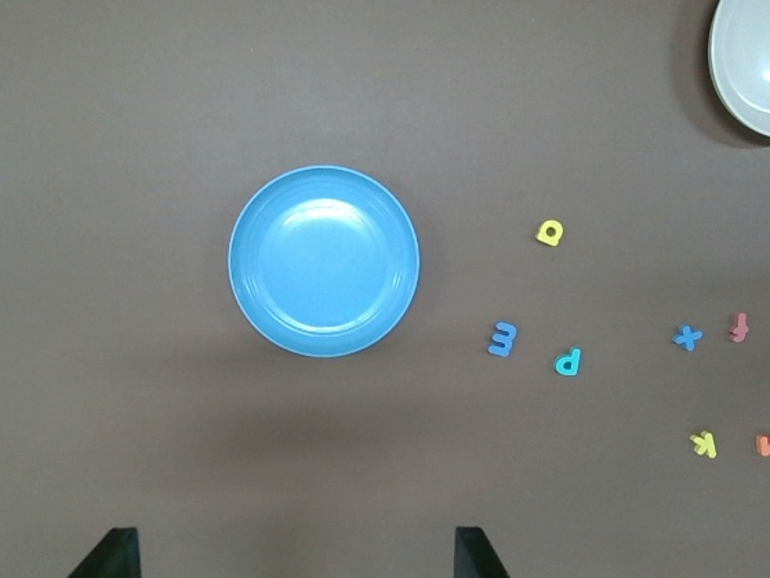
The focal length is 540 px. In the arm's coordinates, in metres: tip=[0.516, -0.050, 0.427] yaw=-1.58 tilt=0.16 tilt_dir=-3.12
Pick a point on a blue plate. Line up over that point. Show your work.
Blue plate: at (323, 261)
Going straight down, the gripper lands at: (321, 298)
Gap right in the picture ≈ 0.004 m
Gap up in the picture ≈ 0.039 m
Picture right, in the arm's axes = (cos(yaw), sin(yaw)) = (cos(-1.58), sin(-1.58)) = (-0.009, -1.000)
Picture up, in the arm's axes = (-sin(yaw), cos(yaw)) = (1.000, -0.009)
Move = gap right * picture right + gap up * picture up = 0.004 * (-0.009, -1.000) + 0.039 * (1.000, -0.009) = (0.039, -0.004) m
Target = tip + move = (0.516, -0.050) + (0.039, -0.004) = (0.555, -0.054) m
Length of the move = sqrt(0.039^2 + (-0.004)^2) = 0.039 m
Lined up before the move (within 0.02 m)? 0.039 >= 0.02, so no
